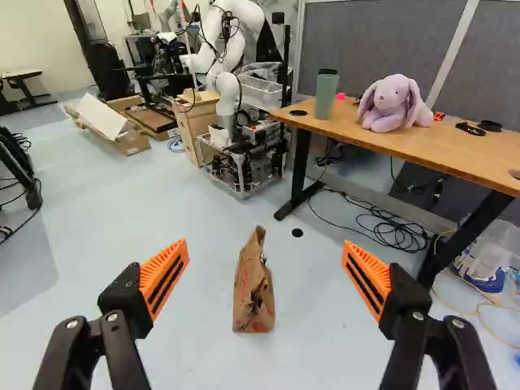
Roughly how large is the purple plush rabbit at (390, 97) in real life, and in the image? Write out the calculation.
Actual span ≈ 19.4 cm
Endpoints: (388, 75), (395, 129)
Apparent span = √((395 - 388)² + (129 - 75)²) = 54 px
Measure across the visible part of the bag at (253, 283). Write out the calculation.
Actual span ≈ 44.0 cm
Endpoints: (253, 229), (253, 332)
Apparent span = 332 - 229 = 103 px
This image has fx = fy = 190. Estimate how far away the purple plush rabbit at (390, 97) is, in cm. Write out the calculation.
Distance = focal length × actual span / apparent span = 190 × 19.4 / 54 = 68.3 cm
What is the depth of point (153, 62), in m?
3.76
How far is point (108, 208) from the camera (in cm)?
145.1
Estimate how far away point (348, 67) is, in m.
1.17
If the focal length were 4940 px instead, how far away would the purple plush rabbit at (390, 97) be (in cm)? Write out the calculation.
Distance = focal length × actual span / apparent span = 4940 × 19.4 / 54 = 1774.7 cm
